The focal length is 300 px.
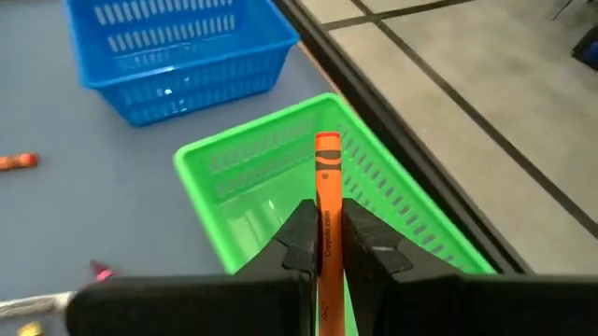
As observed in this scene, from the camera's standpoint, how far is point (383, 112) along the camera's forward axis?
26.1 centimetres

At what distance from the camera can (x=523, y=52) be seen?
72.99 inches

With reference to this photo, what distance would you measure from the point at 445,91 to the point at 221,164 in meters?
1.64

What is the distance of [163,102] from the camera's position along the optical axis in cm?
22.9

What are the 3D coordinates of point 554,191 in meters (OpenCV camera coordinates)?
(1.101, 0.106, 1.286)

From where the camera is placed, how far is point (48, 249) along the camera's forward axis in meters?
0.18

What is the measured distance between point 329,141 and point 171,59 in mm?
248

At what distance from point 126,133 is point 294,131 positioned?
5.39 inches

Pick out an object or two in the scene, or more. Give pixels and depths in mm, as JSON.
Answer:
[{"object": "green basket", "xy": [279, 187], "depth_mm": 226}]

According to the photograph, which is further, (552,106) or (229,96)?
(552,106)

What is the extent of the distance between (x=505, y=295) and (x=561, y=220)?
1.58 metres

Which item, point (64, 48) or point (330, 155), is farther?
point (64, 48)

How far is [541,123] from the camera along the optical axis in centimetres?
151.6

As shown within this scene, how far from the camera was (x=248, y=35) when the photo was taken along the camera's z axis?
0.31 m

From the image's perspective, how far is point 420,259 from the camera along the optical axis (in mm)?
64

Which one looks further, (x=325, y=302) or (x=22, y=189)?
(x=22, y=189)

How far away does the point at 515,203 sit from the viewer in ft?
4.03

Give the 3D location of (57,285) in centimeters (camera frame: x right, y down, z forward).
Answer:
(-14.0, 6.9, 17.5)
